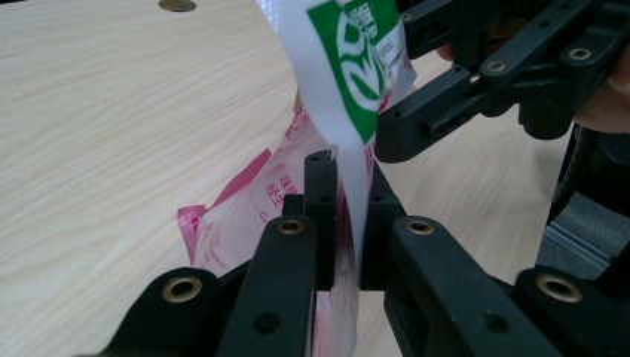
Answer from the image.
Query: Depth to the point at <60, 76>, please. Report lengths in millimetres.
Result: 303 mm
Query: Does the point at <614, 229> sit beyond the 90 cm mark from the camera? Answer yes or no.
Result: Yes
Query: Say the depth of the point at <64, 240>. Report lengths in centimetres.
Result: 20.1 cm
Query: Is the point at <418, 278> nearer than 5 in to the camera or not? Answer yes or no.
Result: Yes
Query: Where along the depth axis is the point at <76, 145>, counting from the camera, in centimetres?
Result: 25.3 cm
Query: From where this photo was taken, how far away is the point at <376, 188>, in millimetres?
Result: 90 mm
